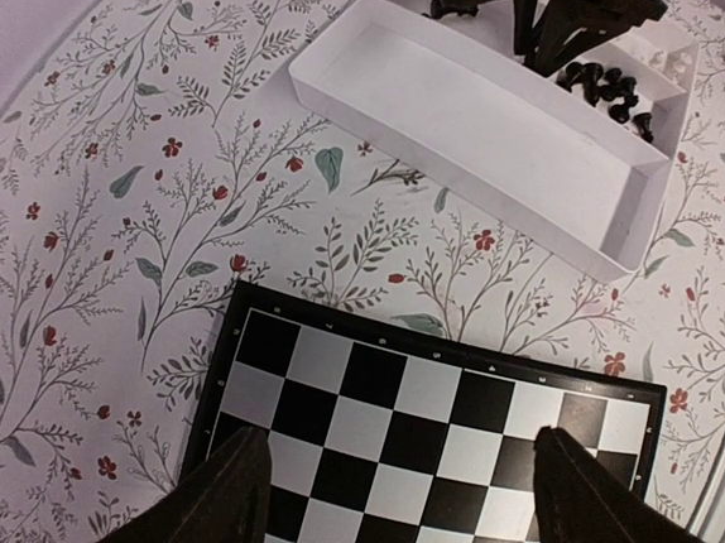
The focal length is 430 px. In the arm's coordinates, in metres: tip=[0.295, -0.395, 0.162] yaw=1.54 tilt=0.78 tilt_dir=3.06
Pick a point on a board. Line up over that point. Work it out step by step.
Board: at (402, 429)
Spot straight below the gripper: (388, 410)
Gap right in the picture ≈ 0.008 m
Gap up in the picture ≈ -0.012 m
Picture right, in the arm's axes = (cos(yaw), sin(yaw)) = (cos(1.54), sin(1.54)) = (0.031, 1.000)
Picture up, in the arm's axes = (-sin(yaw), cos(yaw)) = (-1.000, 0.031)
Move = gap right × picture right + gap up × picture up = 0.008 × (0.031, 1.000) + (-0.012) × (-1.000, 0.031) = (0.012, 0.008) m
New position = tip + move = (0.295, -0.395) + (0.012, 0.008) = (0.307, -0.387) m
Distance to move = √(0.012² + 0.008²) = 0.014 m
Lined up already (within 0.02 m)? 0.014 < 0.02, so yes
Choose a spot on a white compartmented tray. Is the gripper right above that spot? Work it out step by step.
White compartmented tray: at (438, 94)
Spot straight below the gripper: (388, 410)
Gap right in the picture ≈ 0.035 m
Gap up in the picture ≈ 0.218 m
Picture right, in the arm's axes = (cos(yaw), sin(yaw)) = (cos(1.54), sin(1.54)) = (0.031, 1.000)
Picture up, in the arm's axes = (-sin(yaw), cos(yaw)) = (-1.000, 0.031)
Move = gap right × picture right + gap up × picture up = 0.035 × (0.031, 1.000) + 0.218 × (-1.000, 0.031) = (-0.217, 0.042) m
New position = tip + move = (0.295, -0.395) + (-0.217, 0.042) = (0.078, -0.353) m
Distance to move = √((-0.217)² + 0.042²) = 0.221 m
Lined up (within 0.02 m)? 0.221 ≥ 0.02, so no
